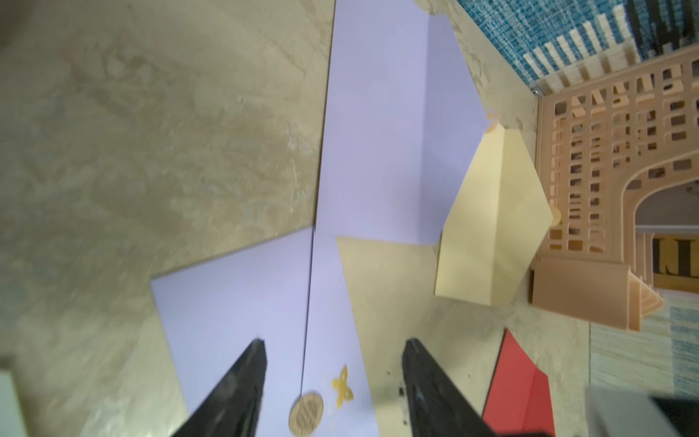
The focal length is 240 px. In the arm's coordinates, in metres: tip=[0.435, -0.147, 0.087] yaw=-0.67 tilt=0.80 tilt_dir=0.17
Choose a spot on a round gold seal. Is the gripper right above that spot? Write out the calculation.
Round gold seal: at (307, 412)
Where the gripper would land: (276, 309)
Offset right in the image ≈ 0.023 m
Offset up in the image ≈ -0.065 m
Image right, in the arm's axes = (cos(yaw), sin(yaw)) = (cos(-0.67), sin(-0.67)) = (0.784, -0.621)
Image up, in the arm's axes = (-sin(yaw), cos(yaw)) = (0.621, 0.784)
Move = offset right · image right + offset up · image up = 0.023 · (0.784, -0.621) + (-0.065) · (0.621, 0.784) = (-0.022, -0.065) m
Goal = tip + move = (0.435, -0.147) + (-0.022, -0.065) = (0.413, -0.212) m
Distance to move = √((-0.022)² + (-0.065)²) = 0.069 m
Lined up (within 0.02 m)? 0.069 ≥ 0.02, so no
